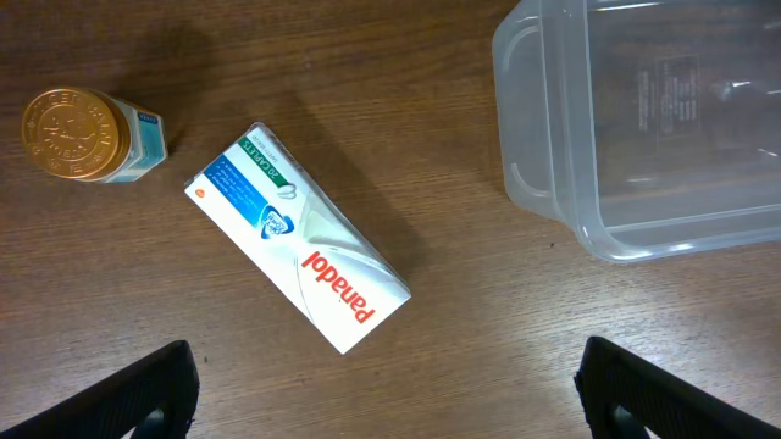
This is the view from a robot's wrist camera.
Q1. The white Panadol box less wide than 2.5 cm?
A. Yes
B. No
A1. B

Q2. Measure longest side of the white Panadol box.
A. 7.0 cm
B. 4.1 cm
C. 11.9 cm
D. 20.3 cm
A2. C

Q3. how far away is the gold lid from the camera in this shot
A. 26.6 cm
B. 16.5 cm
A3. B

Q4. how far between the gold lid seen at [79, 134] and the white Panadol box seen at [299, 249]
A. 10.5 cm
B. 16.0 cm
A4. A

